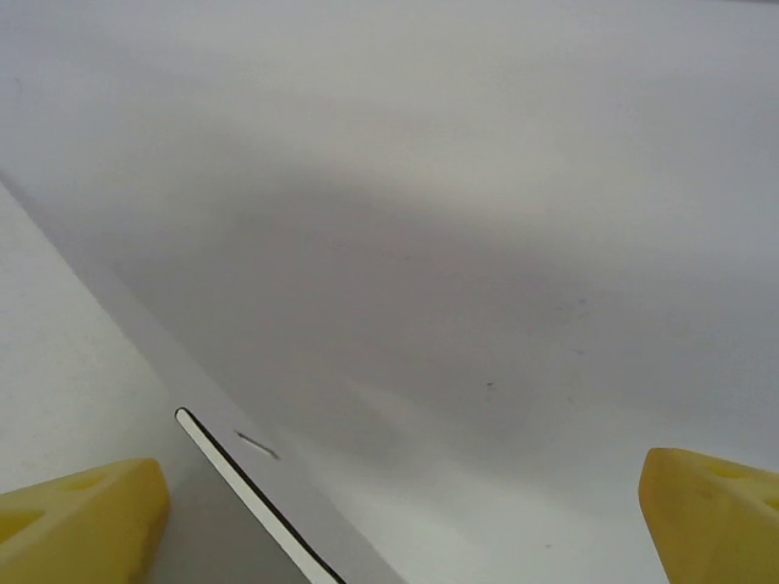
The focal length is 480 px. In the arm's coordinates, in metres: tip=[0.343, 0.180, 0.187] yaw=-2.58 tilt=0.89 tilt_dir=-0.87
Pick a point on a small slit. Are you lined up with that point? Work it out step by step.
Small slit: at (257, 445)
Going straight down, the gripper lands at: (450, 492)
Offset right in the picture ≈ -0.109 m
Offset up in the picture ≈ 0.025 m
Picture right, in the arm's axes = (cos(yaw), sin(yaw)) = (cos(-2.58), sin(-2.58)) = (-0.846, -0.533)
Picture up, in the arm's axes = (-sin(yaw), cos(yaw)) = (0.533, -0.846)
Move = offset right · picture right + offset up · picture up = -0.109 · (-0.846, -0.533) + 0.025 · (0.533, -0.846) = (0.106, 0.037) m
Goal = tip + move = (0.343, 0.180) + (0.106, 0.037) = (0.449, 0.217) m
Length of the move = √(0.106² + 0.037²) = 0.112 m
Lined up (within 0.02 m)? 0.112 ≥ 0.02, so no
